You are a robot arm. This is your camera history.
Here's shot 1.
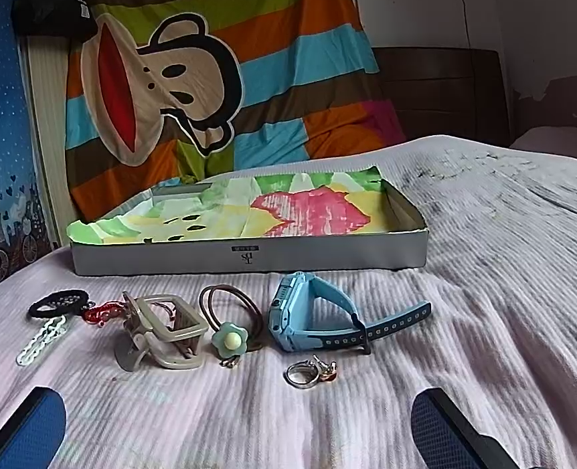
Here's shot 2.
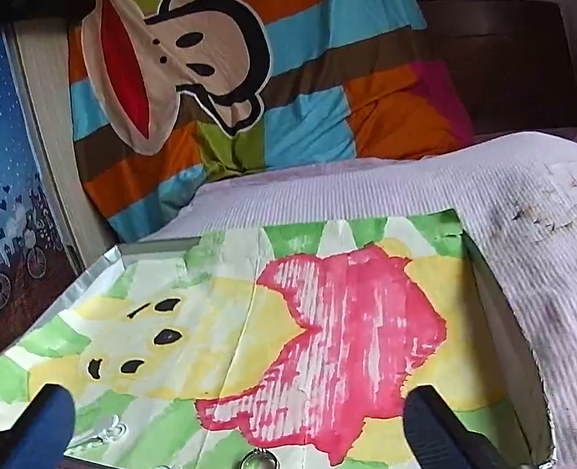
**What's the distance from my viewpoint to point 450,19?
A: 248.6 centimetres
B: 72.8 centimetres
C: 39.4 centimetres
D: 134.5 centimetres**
D

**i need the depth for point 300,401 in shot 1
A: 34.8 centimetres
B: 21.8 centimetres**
B

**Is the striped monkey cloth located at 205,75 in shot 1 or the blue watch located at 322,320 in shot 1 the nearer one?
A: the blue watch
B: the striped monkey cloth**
A

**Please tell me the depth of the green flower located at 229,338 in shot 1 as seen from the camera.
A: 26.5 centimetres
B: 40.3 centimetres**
A

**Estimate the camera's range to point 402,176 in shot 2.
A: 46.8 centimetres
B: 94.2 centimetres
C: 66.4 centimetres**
A

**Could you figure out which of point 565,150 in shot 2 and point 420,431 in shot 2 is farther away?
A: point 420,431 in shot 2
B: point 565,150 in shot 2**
B

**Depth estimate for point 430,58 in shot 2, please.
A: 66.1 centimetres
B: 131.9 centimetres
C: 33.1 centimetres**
B

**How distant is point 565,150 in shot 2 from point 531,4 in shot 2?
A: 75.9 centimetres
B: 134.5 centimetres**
B

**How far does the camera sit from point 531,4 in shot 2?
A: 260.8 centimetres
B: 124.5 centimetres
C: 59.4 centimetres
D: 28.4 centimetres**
B

